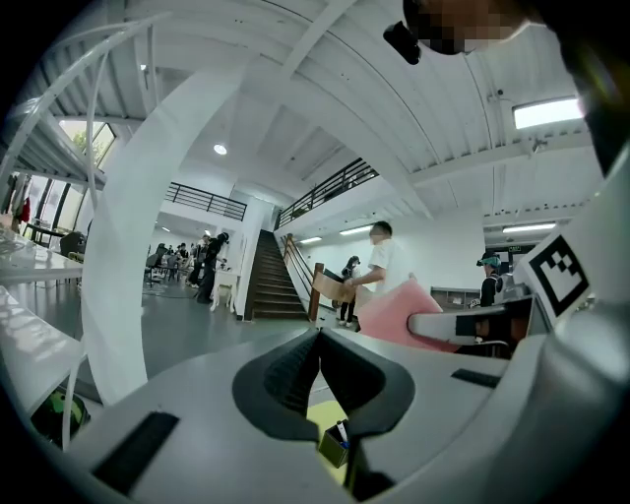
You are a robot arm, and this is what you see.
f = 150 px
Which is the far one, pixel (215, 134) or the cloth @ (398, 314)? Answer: pixel (215, 134)
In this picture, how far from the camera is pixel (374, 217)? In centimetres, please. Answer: approximately 337.3 centimetres
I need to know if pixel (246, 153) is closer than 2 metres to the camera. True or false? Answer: false
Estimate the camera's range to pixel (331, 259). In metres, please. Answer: approximately 4.514 metres
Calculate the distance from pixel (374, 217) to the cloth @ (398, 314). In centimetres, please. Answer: approximately 357.7 centimetres
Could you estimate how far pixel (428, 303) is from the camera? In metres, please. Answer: approximately 0.151 metres
